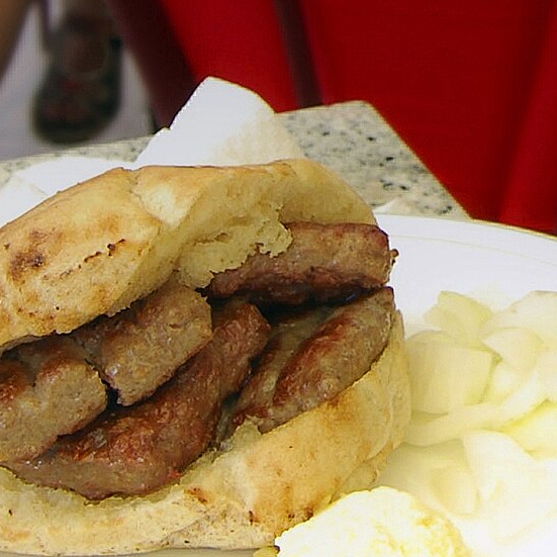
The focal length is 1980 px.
Q1. i need the depth for the flatbread bun at x=98, y=281
Options: 0.932 m | 0.570 m
A1. 0.570 m

Q2. I wonder if the white paper napkin at x=185, y=142 is further away from the camera than the sandwich in bread at x=159, y=366.
Options: Yes | No
A2. Yes

Q3. How much distance separates the camera from point x=322, y=371?
Options: 0.287 m | 0.610 m
A3. 0.610 m

Q4. distance from camera to the meat filling at x=188, y=368?
Options: 0.338 m | 1.101 m | 0.188 m | 0.610 m
A4. 0.610 m

